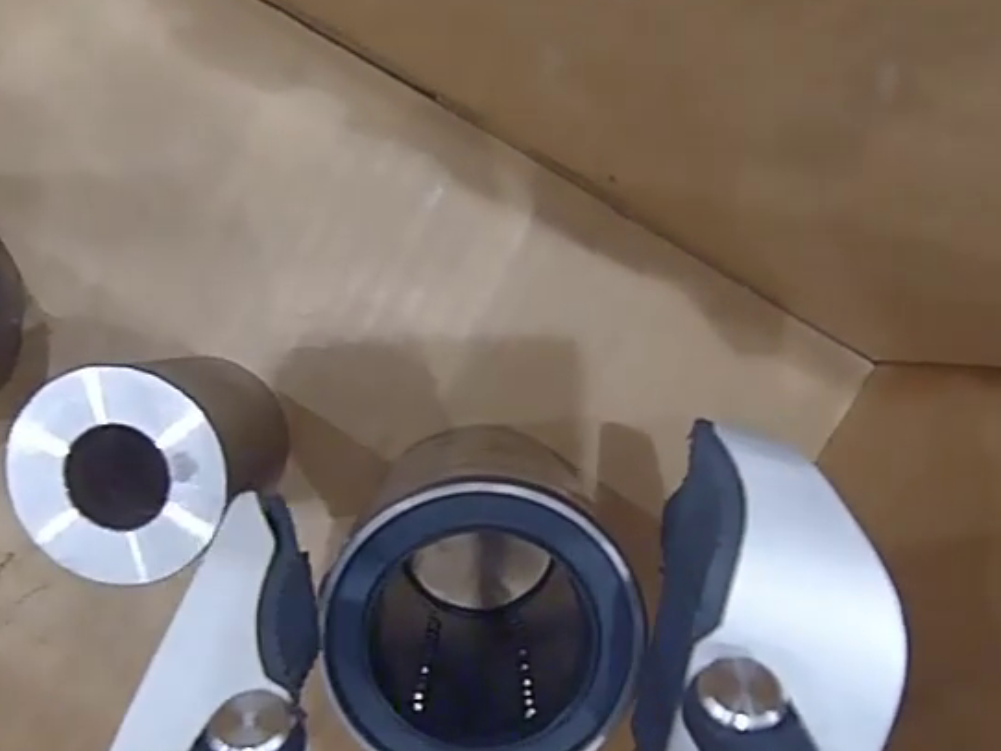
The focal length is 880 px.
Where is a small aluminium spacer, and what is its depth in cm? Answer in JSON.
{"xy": [117, 473], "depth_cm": 15.7}
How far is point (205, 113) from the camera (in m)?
0.184
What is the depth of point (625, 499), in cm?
20.4
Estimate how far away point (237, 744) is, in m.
0.087
